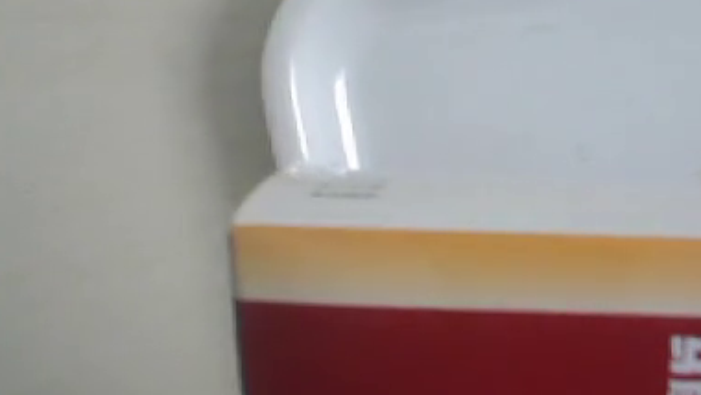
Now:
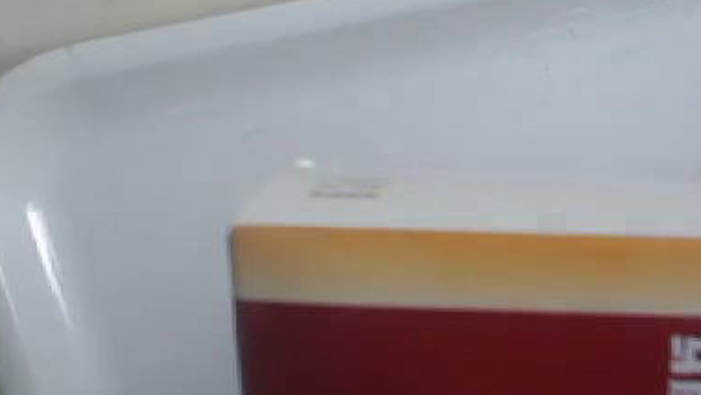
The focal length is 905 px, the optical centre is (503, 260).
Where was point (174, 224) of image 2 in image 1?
[452, 113]
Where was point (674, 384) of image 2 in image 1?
moved
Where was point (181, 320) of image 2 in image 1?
hidden
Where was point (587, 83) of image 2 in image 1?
out of view
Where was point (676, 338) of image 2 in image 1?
moved
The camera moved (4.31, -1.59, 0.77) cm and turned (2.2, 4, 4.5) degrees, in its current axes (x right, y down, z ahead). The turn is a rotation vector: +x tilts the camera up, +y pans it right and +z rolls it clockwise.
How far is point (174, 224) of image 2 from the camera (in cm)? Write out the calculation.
Same point in image 1: (452, 113)
Lens distortion: small
With the camera's turn undone = (452, 113) rotated by (-2.2, -4, -4.5) degrees = (379, 154)
Shift in x = 379 - 174 = 205 px
Pixels from centre = 379 - 503 = -124 px
Depth = (focal length * move right - pixels from centre * move ahead) / shift = (905 * 4.31 - (-124) * 0.77) / 205 = (3900.55 - (-95.48)) / 205 = 3996.03 / 205 = 19.5 cm
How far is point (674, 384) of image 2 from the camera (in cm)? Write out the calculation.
Same point in image 1: it moved, so can't triangulate
Depth ~ 9.6 cm
